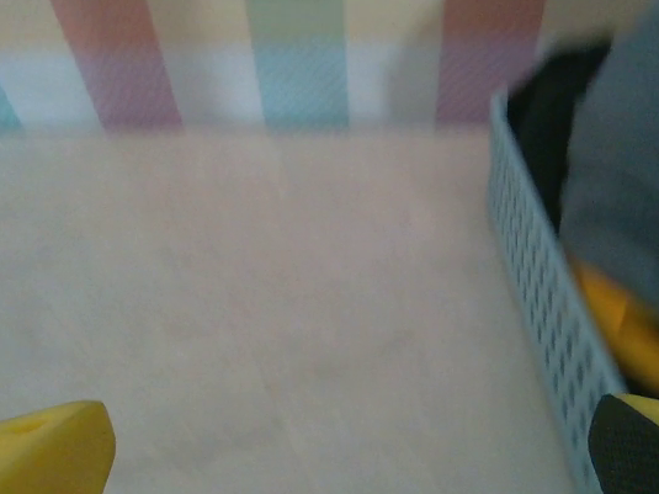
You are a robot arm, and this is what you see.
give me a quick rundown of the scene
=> A blurry view of a pale, mostly bare surface with a striped multicolored backdrop behind it. A light blue-grey perforated basket on the right holds grey, black and orange-yellow items. Yellow gripper tips show at the bottom left and right corners.
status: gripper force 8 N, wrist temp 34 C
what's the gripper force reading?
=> 8 N
does the spot at (646, 339) sit further than 0.14m away from the lens
=> Yes.
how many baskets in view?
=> There is one basket.
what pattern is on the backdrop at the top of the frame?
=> wide multicolored stripes, check-like
